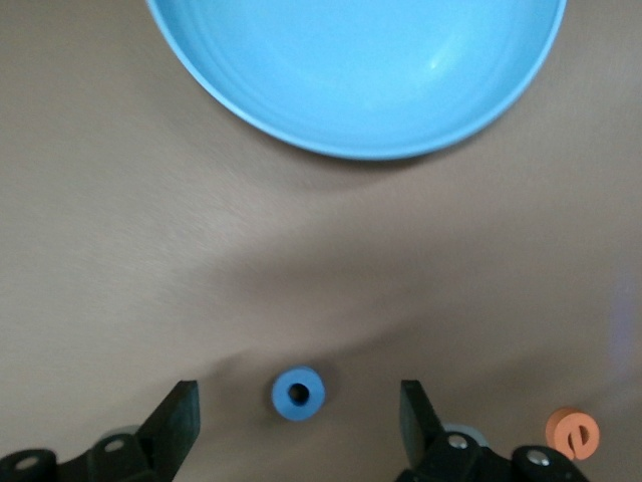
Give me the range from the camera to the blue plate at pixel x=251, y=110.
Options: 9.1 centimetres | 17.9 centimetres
17.9 centimetres
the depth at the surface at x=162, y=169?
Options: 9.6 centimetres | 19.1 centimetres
19.1 centimetres
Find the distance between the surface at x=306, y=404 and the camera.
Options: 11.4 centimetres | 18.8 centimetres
18.8 centimetres
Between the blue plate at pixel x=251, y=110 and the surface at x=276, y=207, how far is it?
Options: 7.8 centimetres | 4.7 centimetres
4.7 centimetres
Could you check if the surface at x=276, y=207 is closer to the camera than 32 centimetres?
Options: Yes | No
Yes
